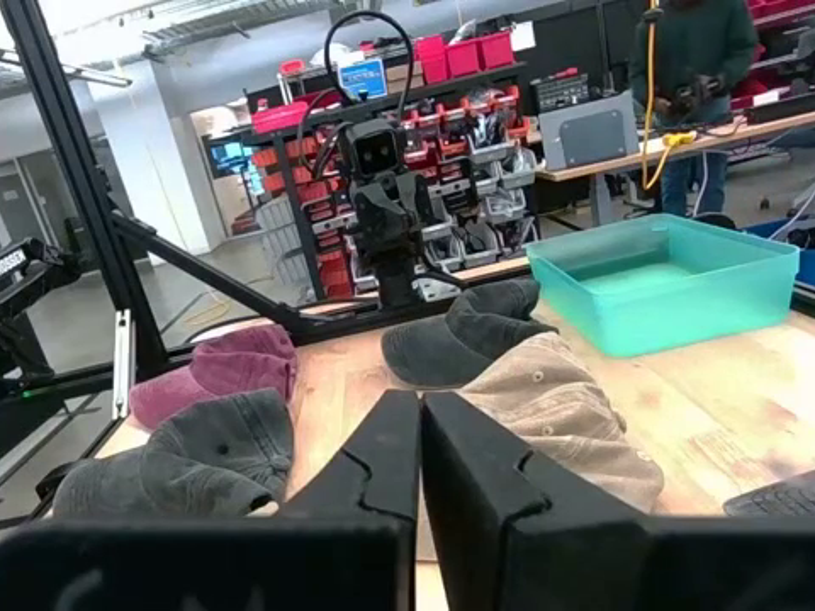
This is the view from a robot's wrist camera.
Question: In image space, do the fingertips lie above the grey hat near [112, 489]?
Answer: Yes.

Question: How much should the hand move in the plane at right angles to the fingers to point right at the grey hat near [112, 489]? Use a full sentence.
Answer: The alignment correction needed for the grey hat near [112, 489] in the tool frame is 212 mm left and 231 mm down.

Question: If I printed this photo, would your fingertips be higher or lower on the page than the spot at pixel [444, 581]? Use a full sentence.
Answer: In the photo, the fingertips appear higher than the spot at pixel [444, 581].

